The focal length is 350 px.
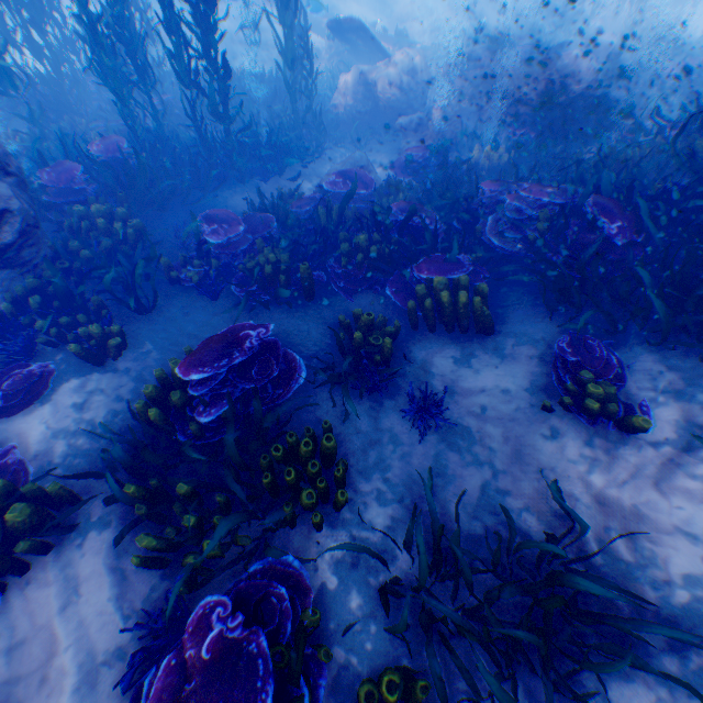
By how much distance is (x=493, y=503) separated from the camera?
146 inches

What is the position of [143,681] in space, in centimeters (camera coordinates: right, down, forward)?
(-160, 253, 270)

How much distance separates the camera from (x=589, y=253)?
4.45 metres

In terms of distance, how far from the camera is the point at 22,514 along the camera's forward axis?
320 cm

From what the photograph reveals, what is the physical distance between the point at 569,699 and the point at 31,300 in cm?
775

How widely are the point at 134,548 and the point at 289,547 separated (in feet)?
5.11

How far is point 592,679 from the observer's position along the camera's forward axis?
111 inches

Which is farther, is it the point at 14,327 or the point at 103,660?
the point at 14,327

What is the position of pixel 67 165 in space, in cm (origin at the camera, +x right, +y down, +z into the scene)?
(-530, -348, 656)

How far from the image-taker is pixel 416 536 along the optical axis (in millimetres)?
2973

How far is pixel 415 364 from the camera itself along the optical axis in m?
5.00

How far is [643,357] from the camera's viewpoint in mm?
4074

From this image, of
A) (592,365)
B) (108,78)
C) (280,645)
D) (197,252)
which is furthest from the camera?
(108,78)

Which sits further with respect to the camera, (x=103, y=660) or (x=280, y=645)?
(x=103, y=660)

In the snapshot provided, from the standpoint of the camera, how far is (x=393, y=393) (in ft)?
15.5

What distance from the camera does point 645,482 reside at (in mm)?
3473

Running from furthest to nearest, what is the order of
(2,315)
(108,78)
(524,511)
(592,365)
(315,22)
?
1. (315,22)
2. (108,78)
3. (2,315)
4. (592,365)
5. (524,511)

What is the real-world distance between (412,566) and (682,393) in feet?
11.2

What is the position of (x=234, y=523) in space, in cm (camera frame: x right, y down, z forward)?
(-110, 162, 331)

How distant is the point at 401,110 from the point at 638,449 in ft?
40.1

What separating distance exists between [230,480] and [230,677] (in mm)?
1689

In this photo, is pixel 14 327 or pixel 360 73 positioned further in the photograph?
pixel 360 73

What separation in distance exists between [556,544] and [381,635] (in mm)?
1738
